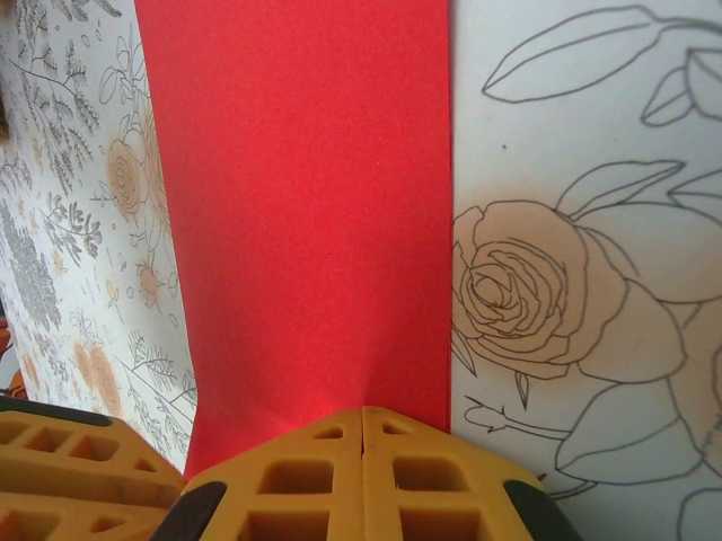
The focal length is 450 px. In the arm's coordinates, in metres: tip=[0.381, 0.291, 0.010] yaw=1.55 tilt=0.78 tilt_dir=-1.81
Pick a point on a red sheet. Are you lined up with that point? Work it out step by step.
Red sheet: at (301, 112)
Going straight down, the gripper lands at: (368, 429)
Gap right in the picture ≈ -0.016 m
Gap up in the picture ≈ 0.064 m
Picture right, in the arm's axes = (cos(yaw), sin(yaw)) = (cos(1.55), sin(1.55)) = (0.021, 1.000)
Picture up, in the arm's axes = (-sin(yaw), cos(yaw)) = (-1.000, 0.021)
Move = gap right × picture right + gap up × picture up = -0.016 × (0.021, 1.000) + 0.064 × (-1.000, 0.021) = (-0.064, -0.015) m
New position = tip + move = (0.381, 0.291) + (-0.064, -0.015) = (0.317, 0.276) m
Length of the move = √((-0.064)² + (-0.015)²) = 0.066 m
Lined up (within 0.02 m)? 0.066 ≥ 0.02, so no
